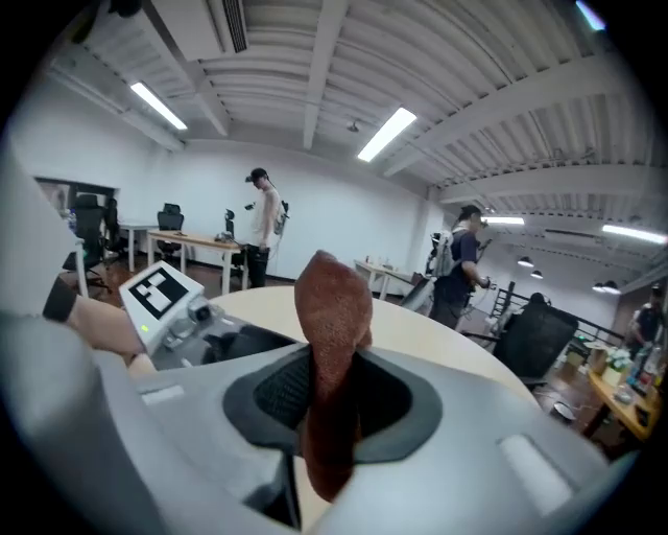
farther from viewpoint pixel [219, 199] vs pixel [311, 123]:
Pixel [219, 199].
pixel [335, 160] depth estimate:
9.8 ft.
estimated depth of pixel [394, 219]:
11.6 ft.
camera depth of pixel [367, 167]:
10.3 ft.
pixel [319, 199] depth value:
10.2 ft.
